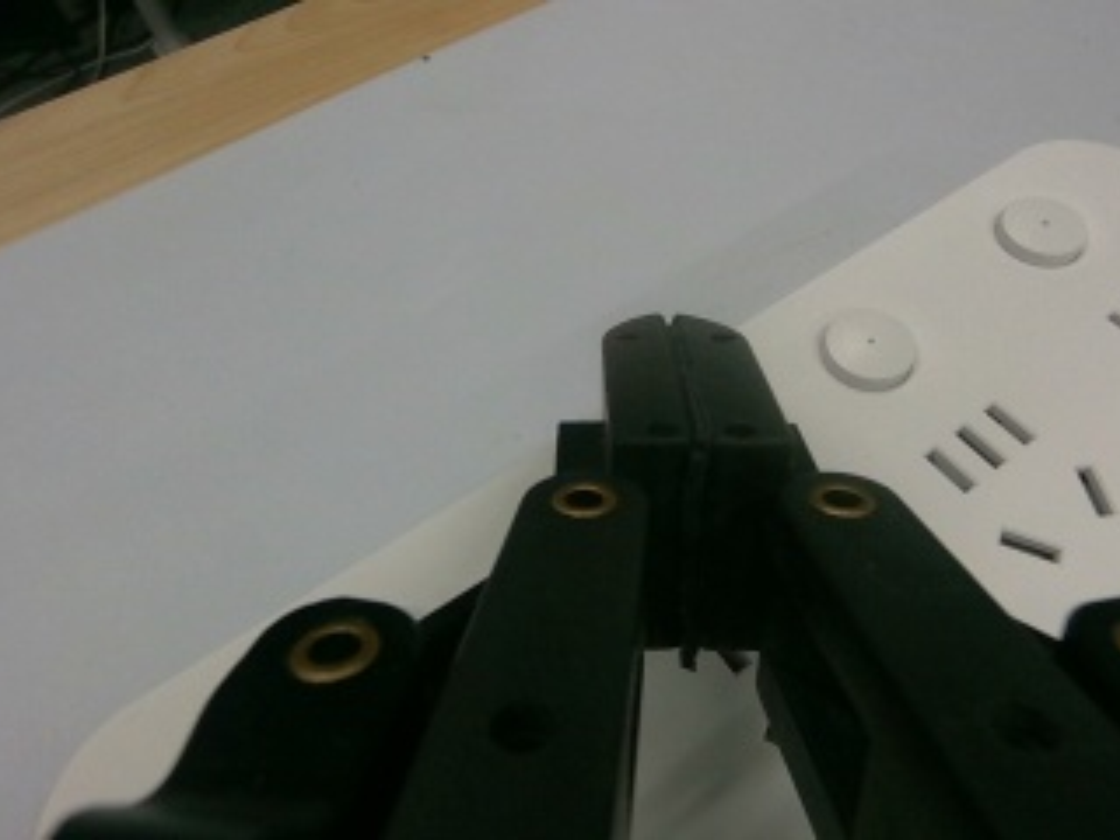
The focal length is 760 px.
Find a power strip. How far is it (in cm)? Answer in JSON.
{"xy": [1065, 358], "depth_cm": 11.9}
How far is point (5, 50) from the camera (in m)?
1.319
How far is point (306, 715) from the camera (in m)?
0.055
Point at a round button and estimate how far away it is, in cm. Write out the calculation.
Pixel: (1041, 229)
Opposite edges: (1001, 211), (1079, 250)
Apparent size = √((1079 - 1001)² + (250 - 211)²) = 87 px
True size ≈ 1.4 cm
Depth = focal length × true size / apparent size = 760 × 1.4 / 87 = 12.2 cm
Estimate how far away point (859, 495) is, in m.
0.077
